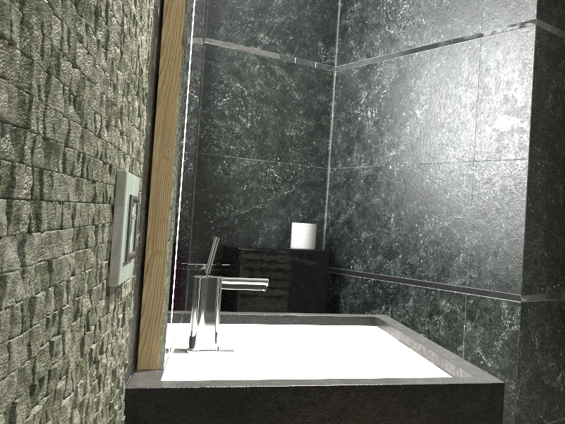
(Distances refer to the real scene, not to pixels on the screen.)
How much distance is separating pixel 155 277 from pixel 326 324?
78cm

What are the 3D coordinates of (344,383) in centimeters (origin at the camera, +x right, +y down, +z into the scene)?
(10, 28, 101)

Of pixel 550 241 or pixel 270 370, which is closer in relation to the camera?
pixel 270 370

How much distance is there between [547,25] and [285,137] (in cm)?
149

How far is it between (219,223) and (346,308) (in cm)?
79

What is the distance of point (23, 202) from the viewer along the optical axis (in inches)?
15.5

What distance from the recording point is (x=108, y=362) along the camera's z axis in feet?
2.51

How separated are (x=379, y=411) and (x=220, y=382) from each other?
10.3 inches

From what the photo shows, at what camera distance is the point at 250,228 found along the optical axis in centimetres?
330

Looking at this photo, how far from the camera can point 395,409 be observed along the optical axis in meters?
1.01

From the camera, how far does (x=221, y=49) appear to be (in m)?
3.22

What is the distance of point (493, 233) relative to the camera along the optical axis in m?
2.47

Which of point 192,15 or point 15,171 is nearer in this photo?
point 15,171

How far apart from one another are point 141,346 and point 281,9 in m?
2.62

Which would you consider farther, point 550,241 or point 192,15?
point 550,241

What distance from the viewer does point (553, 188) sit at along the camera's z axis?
2442 millimetres

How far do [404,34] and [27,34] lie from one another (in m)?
2.84

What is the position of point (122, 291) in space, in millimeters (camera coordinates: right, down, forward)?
(-202, 102, 852)

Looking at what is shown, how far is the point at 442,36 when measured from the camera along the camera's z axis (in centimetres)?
279

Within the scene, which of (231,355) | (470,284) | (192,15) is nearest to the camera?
(192,15)

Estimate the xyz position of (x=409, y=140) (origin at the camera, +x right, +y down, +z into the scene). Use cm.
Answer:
(61, -35, 294)

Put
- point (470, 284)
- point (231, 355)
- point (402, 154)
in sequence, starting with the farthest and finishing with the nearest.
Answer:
point (402, 154) > point (470, 284) > point (231, 355)

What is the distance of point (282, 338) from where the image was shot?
68.7 inches
